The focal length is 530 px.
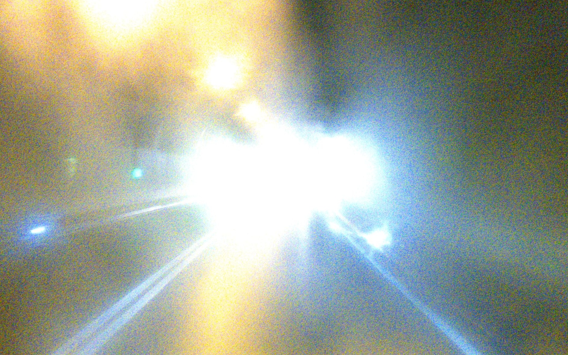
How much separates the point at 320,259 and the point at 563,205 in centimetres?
425

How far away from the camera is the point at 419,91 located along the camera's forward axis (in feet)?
42.4

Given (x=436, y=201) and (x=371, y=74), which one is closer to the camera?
(x=436, y=201)

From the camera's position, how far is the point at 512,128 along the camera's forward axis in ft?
26.5

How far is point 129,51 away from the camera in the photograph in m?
15.7

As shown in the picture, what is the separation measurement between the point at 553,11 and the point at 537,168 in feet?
6.69

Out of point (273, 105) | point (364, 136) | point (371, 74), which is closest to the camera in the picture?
point (371, 74)

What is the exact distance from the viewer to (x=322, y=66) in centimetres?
1793

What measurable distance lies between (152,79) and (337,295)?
15.1 metres

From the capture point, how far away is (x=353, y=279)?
7.86 m

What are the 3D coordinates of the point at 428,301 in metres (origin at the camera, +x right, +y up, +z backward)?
(1.79, -1.46, -6.53)

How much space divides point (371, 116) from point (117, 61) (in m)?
9.52

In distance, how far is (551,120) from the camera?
6.82m

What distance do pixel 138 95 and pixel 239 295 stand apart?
56.2ft

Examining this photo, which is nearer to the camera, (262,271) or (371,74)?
(262,271)

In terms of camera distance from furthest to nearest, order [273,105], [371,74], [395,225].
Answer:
[273,105]
[371,74]
[395,225]

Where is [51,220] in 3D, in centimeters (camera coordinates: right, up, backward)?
(-659, -118, -1498)

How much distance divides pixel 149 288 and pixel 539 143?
18.4 ft

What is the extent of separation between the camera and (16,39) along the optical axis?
12747 millimetres

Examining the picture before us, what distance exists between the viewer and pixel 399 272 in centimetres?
780

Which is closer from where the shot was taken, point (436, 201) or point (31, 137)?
point (436, 201)

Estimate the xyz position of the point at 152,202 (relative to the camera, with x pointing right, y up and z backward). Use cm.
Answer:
(-623, -111, -2495)

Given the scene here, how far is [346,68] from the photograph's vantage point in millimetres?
18566
